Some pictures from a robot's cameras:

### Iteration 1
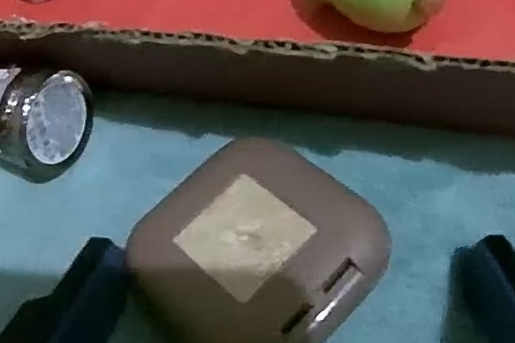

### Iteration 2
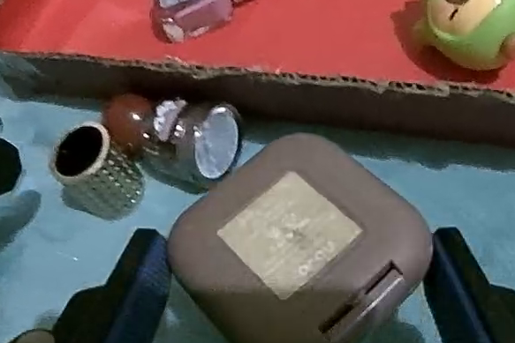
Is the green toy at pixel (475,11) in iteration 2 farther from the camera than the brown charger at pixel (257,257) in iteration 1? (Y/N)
Y
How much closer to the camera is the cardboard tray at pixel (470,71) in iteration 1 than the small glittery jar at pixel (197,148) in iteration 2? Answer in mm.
75
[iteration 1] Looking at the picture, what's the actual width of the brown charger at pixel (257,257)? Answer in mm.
47
